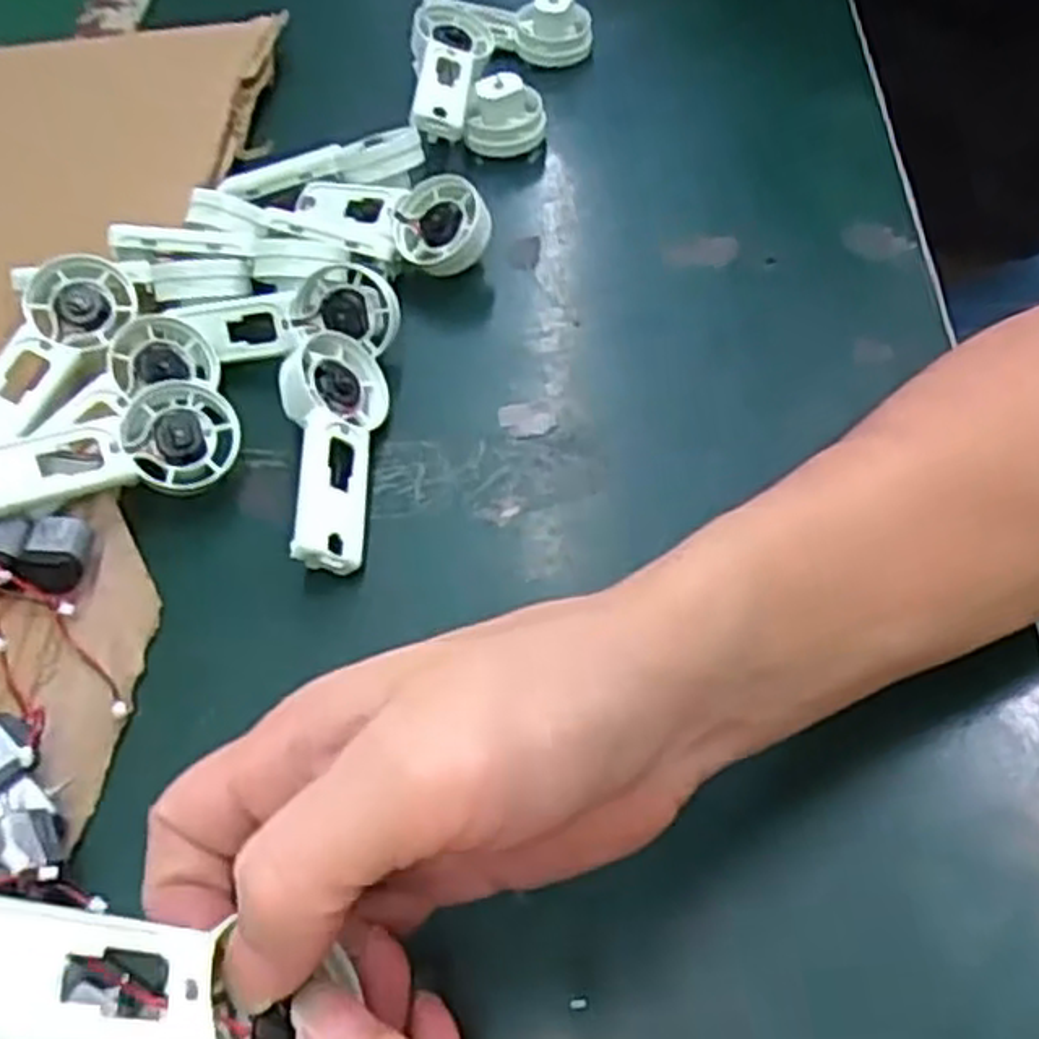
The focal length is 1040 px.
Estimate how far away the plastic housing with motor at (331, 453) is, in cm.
37.4
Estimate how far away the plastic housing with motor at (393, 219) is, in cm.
44.5
